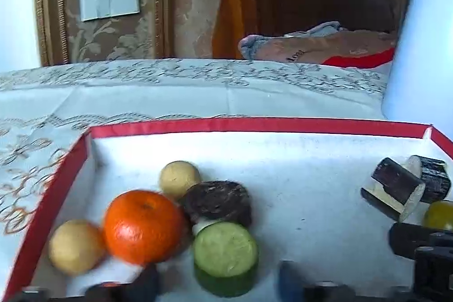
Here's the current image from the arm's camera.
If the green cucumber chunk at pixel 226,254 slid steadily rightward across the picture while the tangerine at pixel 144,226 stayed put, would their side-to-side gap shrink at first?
no
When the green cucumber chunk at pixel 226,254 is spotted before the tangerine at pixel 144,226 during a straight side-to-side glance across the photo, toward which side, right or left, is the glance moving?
left
